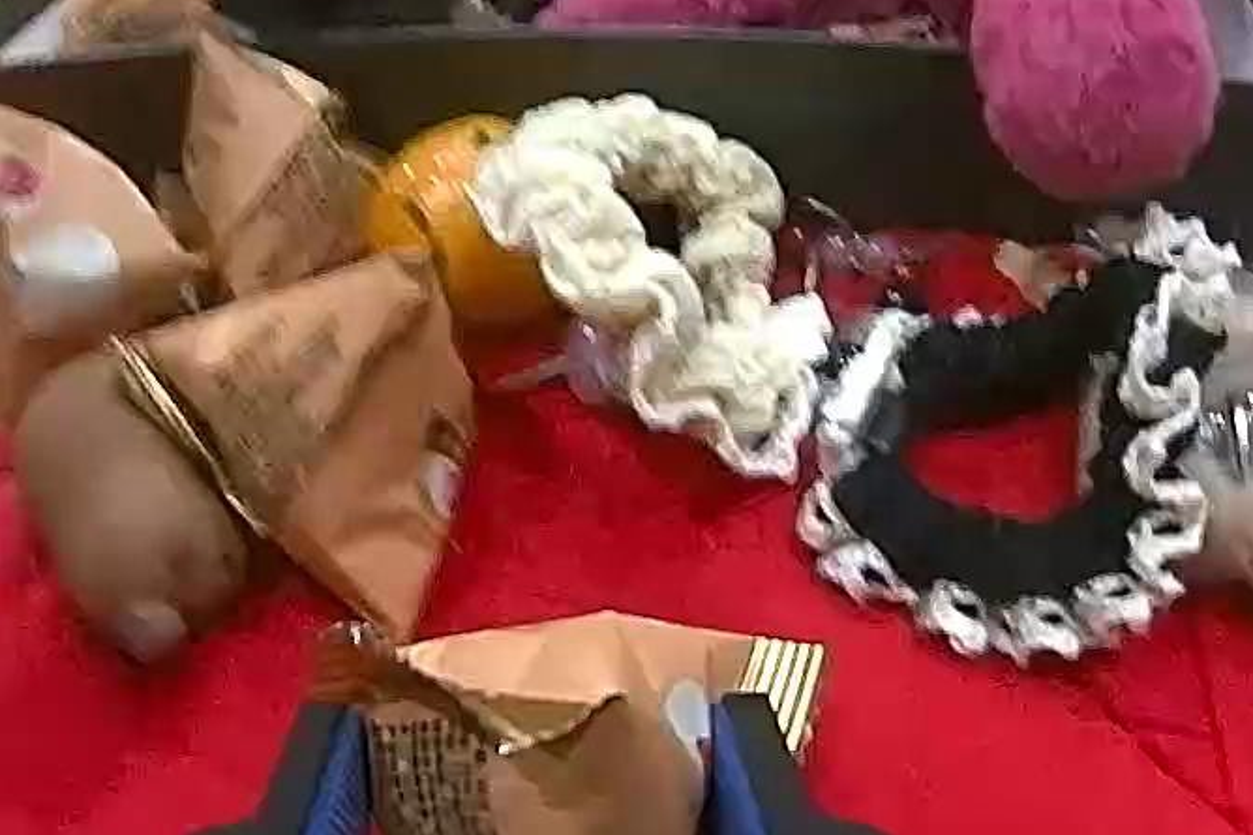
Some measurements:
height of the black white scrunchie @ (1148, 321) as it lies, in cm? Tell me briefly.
The black white scrunchie @ (1148, 321) stands 3.9 centimetres high.
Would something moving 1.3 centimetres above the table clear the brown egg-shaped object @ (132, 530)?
No.
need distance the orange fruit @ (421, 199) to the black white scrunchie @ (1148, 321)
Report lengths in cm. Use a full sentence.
As the crow flies, the orange fruit @ (421, 199) to the black white scrunchie @ (1148, 321) is 11.7 centimetres.
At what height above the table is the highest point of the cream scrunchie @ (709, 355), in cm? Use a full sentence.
Measured up from the table, the highest point of the cream scrunchie @ (709, 355) is at 3.9 centimetres.
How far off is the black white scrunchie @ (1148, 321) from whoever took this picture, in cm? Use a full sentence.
The camera is separated from the black white scrunchie @ (1148, 321) by 13.5 centimetres.
